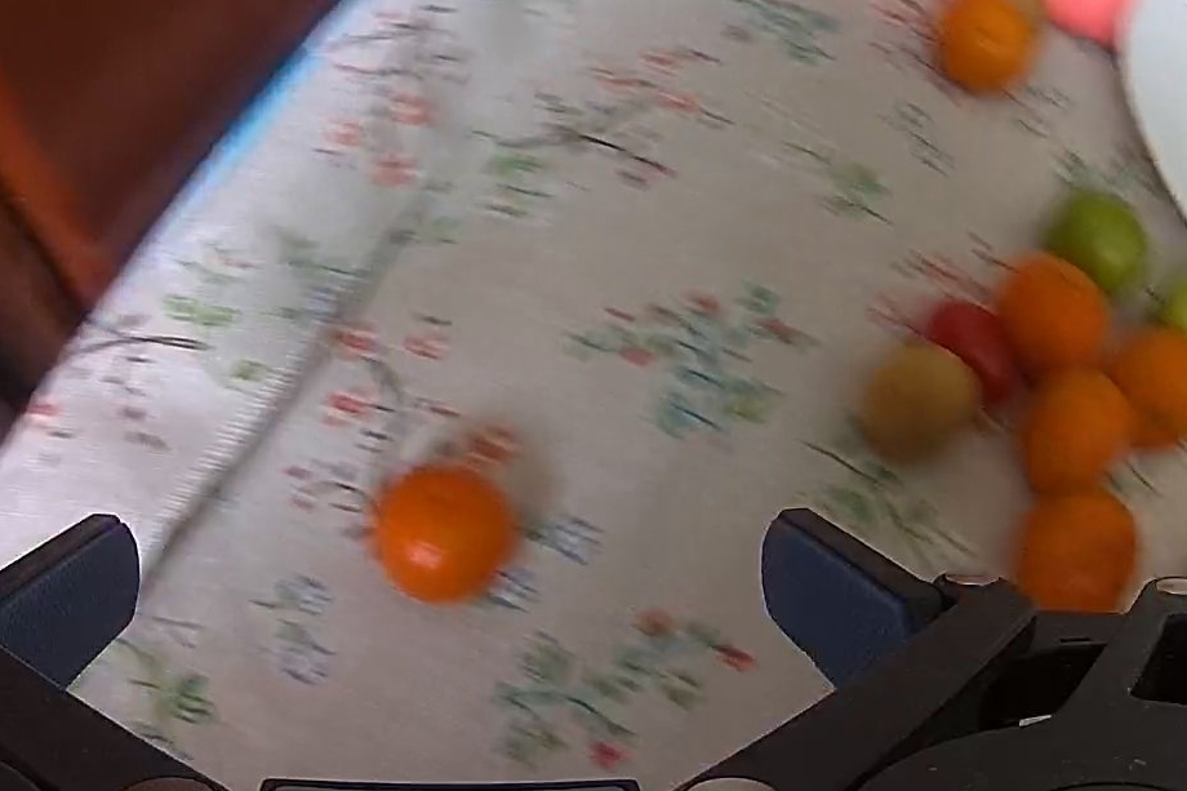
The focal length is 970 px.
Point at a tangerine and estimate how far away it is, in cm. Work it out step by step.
Pixel: (448, 524)
Edge pixels: (392, 581), (492, 481)
Size in the image = √((492 - 392)² + (581 - 481)²) = 141 px
Actual size ≈ 3.0 cm
Depth = focal length × actual size / size in the image = 970 × 3.0 / 141 = 20.6 cm
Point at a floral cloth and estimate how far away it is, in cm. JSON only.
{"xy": [591, 209], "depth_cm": 26.1}
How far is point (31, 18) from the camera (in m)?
0.189
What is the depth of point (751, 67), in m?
0.285
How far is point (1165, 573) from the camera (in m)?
0.187
